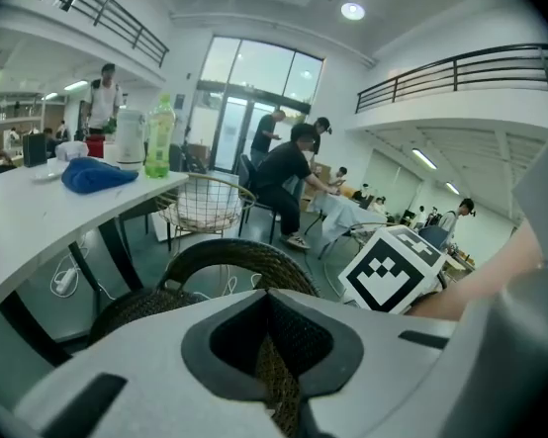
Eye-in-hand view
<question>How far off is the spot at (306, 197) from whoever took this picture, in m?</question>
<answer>Around 3.310 m</answer>
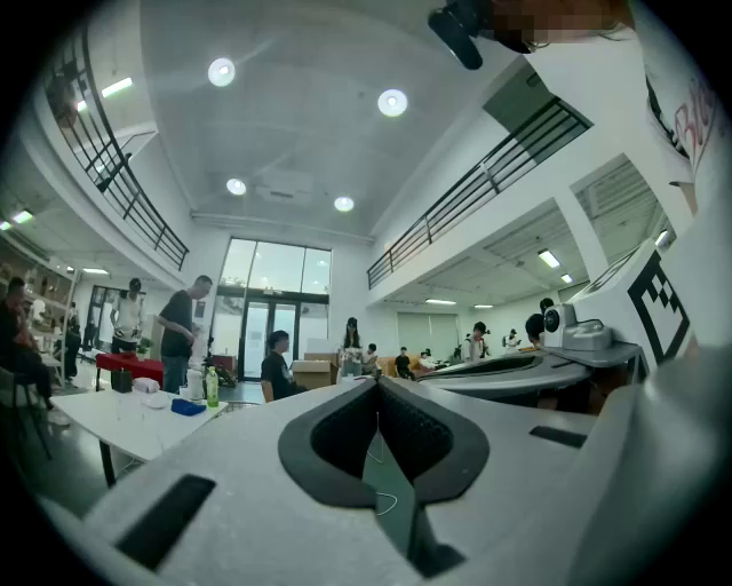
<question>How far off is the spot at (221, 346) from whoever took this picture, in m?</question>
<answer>Around 3.794 m</answer>
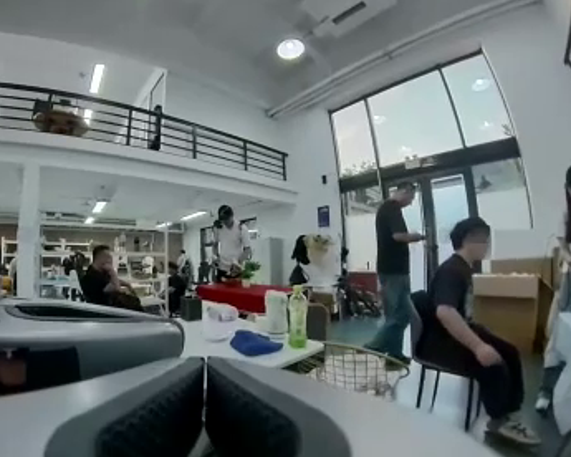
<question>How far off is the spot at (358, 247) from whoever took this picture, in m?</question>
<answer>Around 5.359 m</answer>
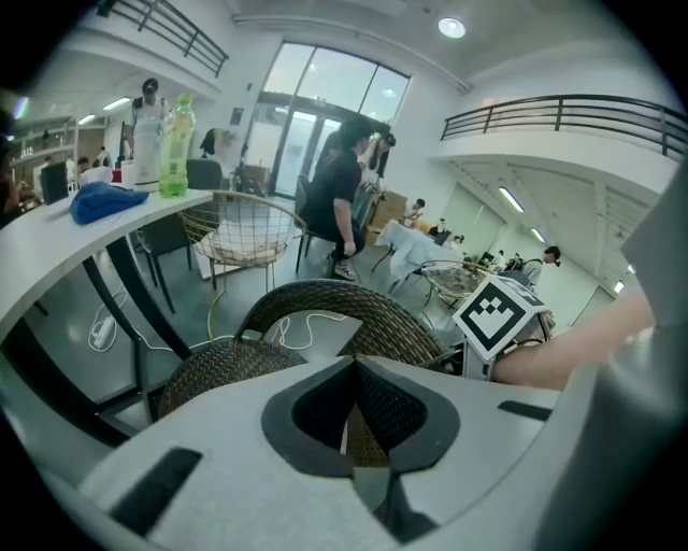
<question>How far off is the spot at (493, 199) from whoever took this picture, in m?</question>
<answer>Around 4.114 m</answer>
